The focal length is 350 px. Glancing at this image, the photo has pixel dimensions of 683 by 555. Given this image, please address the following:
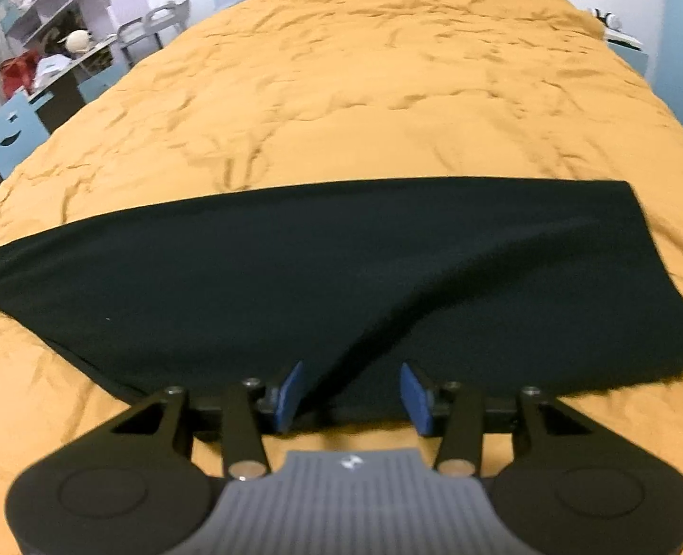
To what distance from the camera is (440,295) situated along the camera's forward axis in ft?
0.676

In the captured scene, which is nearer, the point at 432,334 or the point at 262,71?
the point at 432,334

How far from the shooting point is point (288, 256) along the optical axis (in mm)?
264

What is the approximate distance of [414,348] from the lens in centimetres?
17.9

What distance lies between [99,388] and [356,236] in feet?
0.774

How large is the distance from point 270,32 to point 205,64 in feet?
0.772

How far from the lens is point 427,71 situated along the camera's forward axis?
47.2 centimetres

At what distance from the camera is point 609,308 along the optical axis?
18.0cm

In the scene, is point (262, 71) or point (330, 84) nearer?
point (330, 84)

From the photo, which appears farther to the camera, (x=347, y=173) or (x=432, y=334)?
(x=347, y=173)

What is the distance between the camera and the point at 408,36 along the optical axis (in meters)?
0.634

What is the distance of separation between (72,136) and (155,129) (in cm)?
32.4

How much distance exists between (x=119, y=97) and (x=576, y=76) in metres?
1.037

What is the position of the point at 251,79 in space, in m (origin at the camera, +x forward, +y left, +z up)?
(0.618, 0.185, 0.398)

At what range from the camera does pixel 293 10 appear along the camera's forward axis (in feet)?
2.968

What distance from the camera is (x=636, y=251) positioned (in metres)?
0.196

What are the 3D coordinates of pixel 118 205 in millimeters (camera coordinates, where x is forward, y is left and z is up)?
(399, 297, 97)
